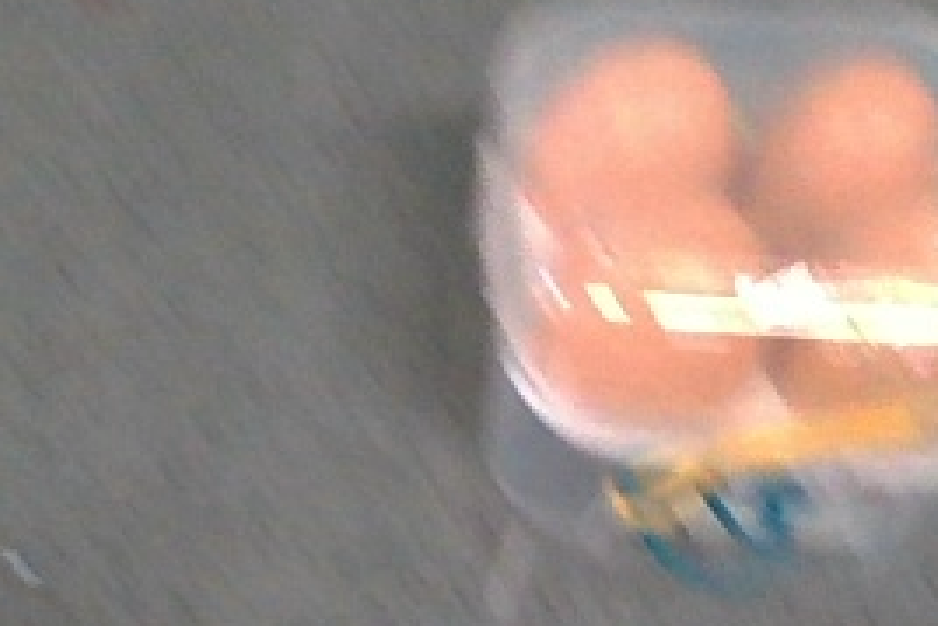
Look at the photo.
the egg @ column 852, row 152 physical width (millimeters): 43
